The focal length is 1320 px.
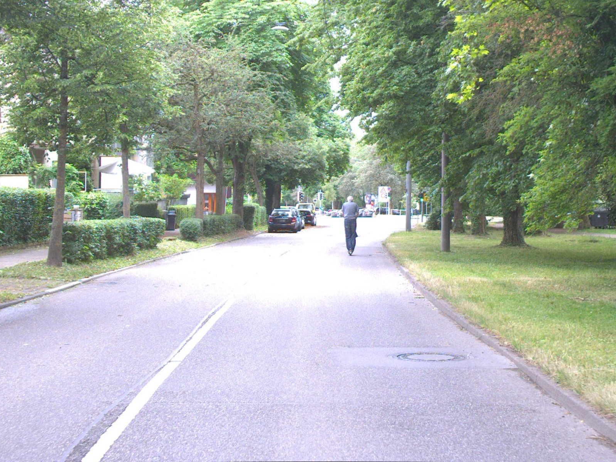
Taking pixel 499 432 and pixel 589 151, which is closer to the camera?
pixel 499 432

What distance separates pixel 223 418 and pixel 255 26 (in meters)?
58.5

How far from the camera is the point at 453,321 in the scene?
1813 cm

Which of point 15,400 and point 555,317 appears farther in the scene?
point 555,317

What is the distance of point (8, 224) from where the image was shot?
35.2 m

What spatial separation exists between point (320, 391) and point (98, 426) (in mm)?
2453

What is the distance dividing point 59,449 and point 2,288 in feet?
52.7

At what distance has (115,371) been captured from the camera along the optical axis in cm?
1226

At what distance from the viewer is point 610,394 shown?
32.0 ft

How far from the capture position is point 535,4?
2414cm

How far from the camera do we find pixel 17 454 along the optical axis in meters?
8.15

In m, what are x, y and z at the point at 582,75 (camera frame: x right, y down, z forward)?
(4.44, -2.50, 21.30)

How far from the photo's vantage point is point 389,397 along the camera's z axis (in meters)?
10.7

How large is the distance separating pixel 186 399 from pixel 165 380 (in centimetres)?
109

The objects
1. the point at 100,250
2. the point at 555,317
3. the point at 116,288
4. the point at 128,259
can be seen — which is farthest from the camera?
the point at 128,259

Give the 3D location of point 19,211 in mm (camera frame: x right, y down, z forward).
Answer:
(-7933, -527, 36280)

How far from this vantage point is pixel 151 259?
35.4 meters

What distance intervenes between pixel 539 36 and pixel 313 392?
11.4 m

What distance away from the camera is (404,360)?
13.2m

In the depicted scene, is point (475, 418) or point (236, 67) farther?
point (236, 67)

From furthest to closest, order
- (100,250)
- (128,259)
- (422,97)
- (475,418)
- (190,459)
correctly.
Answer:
(422,97)
(128,259)
(100,250)
(475,418)
(190,459)

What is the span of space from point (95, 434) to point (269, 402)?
1.87m

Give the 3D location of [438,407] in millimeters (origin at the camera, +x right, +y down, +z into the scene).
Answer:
(1020, 1373, 10326)
